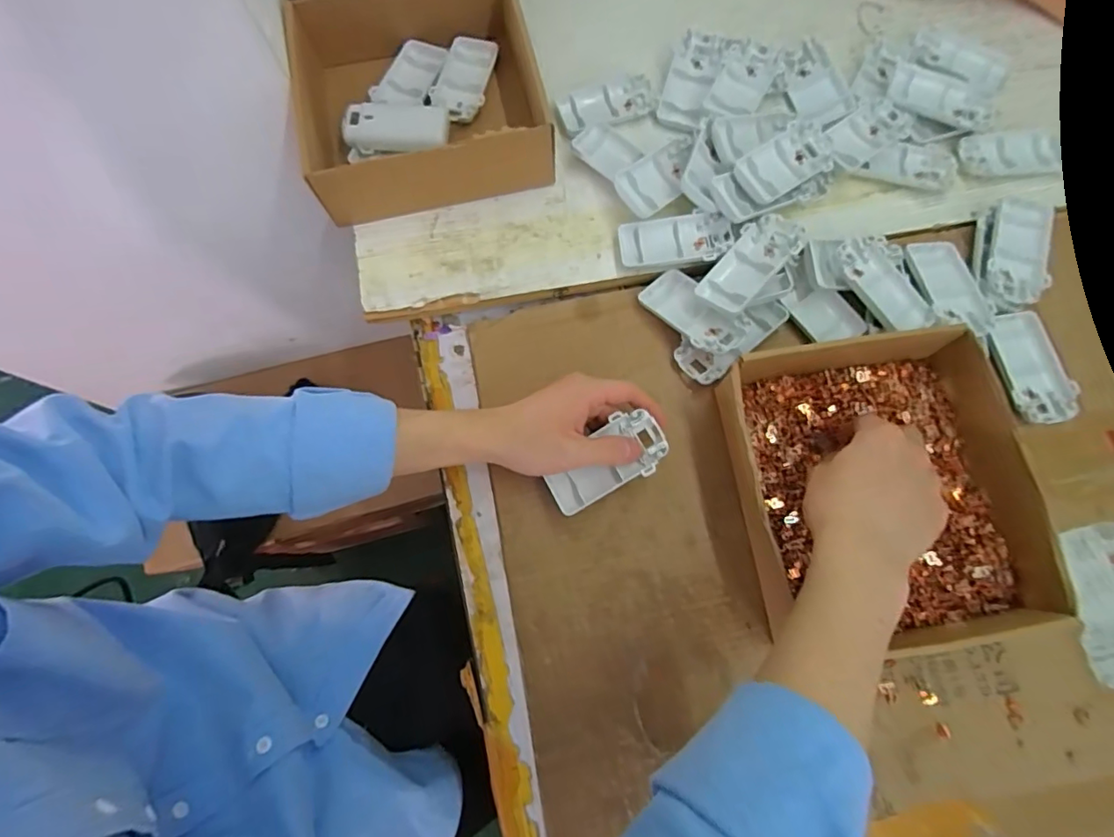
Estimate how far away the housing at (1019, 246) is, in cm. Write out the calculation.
Edge pixels: (1022, 200), (1016, 307)
True size ~ 9.4 cm
Size in pixels = sqrt((1022 - 1016)**2 + (307 - 200)**2) = 107 px
Focal length ~ 540 px
Distance from the camera = focal length * true size / size in pixels = 540 * 9.4 / 107 = 47.4 cm
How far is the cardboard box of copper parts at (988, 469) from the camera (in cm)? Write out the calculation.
Edge pixels: (741, 509), (1032, 469)
True size ~ 21.1 cm
Size in pixels = sqrt((1032 - 741)**2 + (509 - 469)**2) = 294 px
Distance from the camera = focal length * true size / size in pixels = 540 * 21.1 / 294 = 38.8 cm
